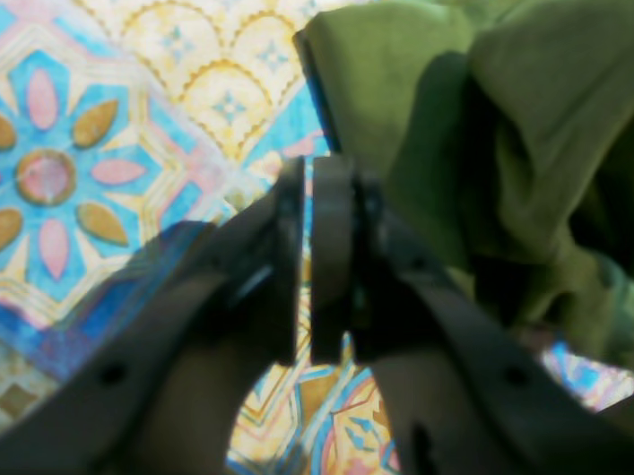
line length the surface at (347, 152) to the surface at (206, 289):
13 centimeters
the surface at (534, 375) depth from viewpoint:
6 centimeters
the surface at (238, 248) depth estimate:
9 centimeters
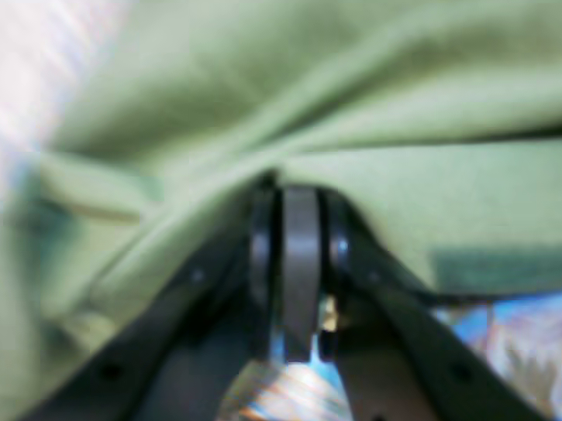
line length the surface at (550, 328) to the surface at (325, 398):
9 centimeters
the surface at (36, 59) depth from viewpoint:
31 centimeters
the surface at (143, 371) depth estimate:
6 centimeters
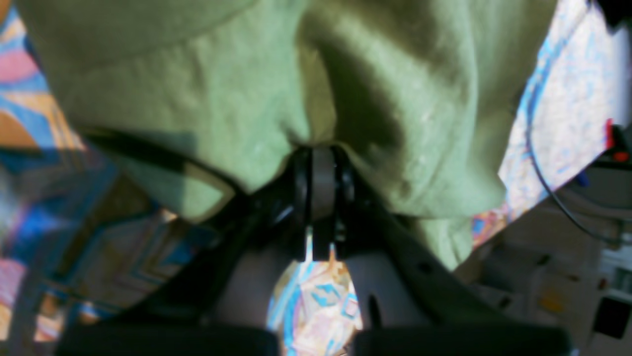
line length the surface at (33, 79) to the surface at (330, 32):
9 centimeters
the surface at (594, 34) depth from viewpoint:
31 centimeters
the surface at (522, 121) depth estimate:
24 centimeters
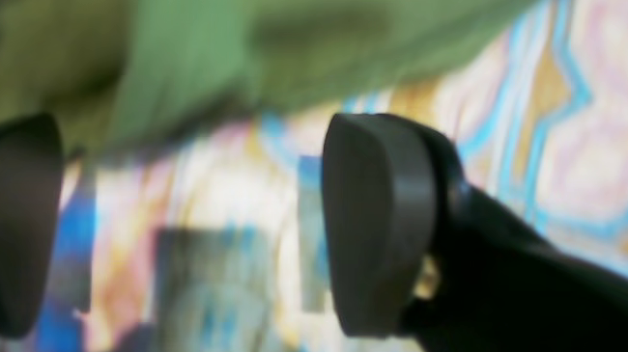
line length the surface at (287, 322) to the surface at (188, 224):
4 centimeters
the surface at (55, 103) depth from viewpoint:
15 centimeters
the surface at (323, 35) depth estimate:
16 centimeters
